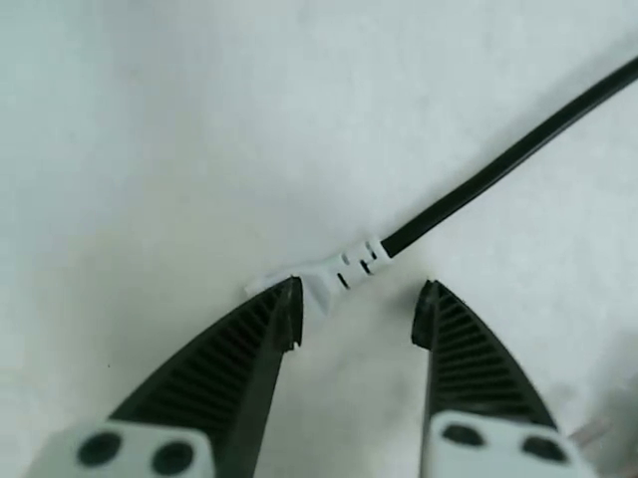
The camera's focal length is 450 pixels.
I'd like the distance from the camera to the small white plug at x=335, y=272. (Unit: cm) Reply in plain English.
The estimated depth of the small white plug at x=335, y=272 from the camera is 14.5 centimeters.
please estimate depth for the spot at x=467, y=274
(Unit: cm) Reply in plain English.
From the lens, the spot at x=467, y=274 is about 14.2 centimeters away.
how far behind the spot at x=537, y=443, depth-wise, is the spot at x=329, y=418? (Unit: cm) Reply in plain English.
Compared with the spot at x=537, y=443, the spot at x=329, y=418 is farther from the lens by 7.6 centimeters.
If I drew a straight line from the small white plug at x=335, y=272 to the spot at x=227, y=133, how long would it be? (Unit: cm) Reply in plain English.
The estimated distance from the spot at x=227, y=133 to the small white plug at x=335, y=272 is 5.6 centimeters.
